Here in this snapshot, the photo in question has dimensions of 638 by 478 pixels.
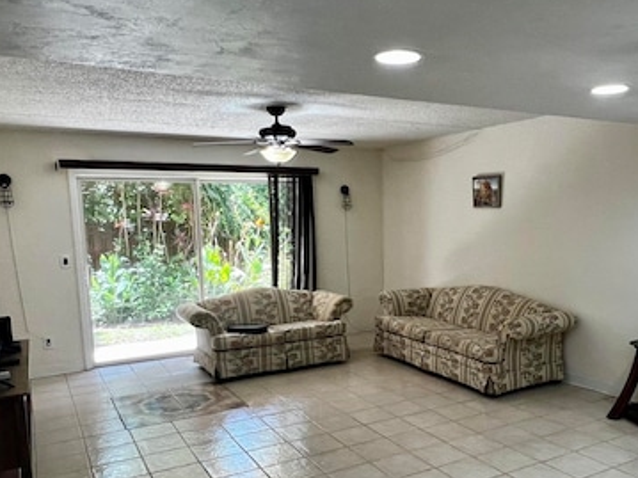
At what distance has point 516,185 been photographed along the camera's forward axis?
211 inches

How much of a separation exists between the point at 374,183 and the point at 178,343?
10.0 ft

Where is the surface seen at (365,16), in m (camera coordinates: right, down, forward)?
(0.14, -0.63, 1.72)

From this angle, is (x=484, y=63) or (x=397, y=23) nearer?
(x=397, y=23)

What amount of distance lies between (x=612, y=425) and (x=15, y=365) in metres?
4.08

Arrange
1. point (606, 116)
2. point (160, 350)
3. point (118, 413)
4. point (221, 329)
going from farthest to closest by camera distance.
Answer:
point (160, 350) → point (221, 329) → point (118, 413) → point (606, 116)

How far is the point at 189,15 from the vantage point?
5.74 ft

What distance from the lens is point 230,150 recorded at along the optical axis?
669 centimetres

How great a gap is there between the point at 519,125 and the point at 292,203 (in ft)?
9.15

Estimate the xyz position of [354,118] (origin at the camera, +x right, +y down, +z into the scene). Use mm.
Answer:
(318, -995, 4921)

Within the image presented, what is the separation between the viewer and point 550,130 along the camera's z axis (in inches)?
197

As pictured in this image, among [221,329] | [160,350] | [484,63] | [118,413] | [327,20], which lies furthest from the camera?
[160,350]

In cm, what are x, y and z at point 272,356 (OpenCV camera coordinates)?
(-43, 115, 562)

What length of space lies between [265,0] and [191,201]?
16.9ft

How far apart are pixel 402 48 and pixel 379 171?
17.9 ft

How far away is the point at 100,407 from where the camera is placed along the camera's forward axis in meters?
4.86

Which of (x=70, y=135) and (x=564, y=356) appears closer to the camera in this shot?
(x=564, y=356)

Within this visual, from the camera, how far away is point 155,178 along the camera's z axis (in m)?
6.47

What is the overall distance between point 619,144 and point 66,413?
485 cm

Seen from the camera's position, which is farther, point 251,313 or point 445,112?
point 251,313

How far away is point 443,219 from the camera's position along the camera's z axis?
6.42 m

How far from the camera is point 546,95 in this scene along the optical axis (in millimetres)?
2767

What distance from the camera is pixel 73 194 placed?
6.08 metres
